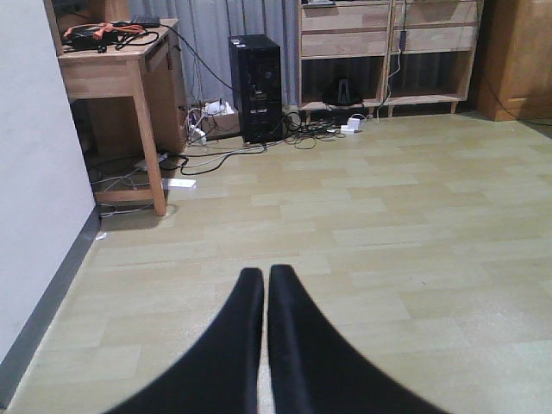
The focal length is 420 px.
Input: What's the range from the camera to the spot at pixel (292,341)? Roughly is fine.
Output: Its depth is about 8 centimeters.
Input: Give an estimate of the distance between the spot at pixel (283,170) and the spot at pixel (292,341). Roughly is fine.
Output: Roughly 228 centimeters.
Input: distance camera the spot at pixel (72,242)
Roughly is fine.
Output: Its depth is about 159 centimeters.
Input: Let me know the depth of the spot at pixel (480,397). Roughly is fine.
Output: Approximately 110 centimeters.
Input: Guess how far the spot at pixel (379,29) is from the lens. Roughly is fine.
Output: Around 274 centimeters.
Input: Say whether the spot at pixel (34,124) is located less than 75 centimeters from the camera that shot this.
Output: No
